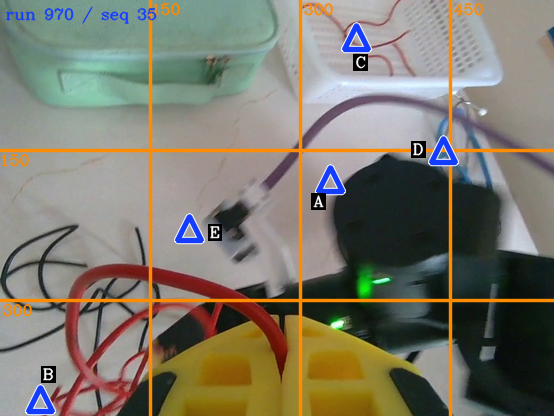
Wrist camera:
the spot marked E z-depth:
358 millimetres
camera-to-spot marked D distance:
549 millimetres
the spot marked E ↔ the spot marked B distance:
185 millimetres
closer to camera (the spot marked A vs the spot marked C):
the spot marked A
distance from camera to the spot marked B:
270 millimetres
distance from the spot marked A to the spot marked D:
229 millimetres
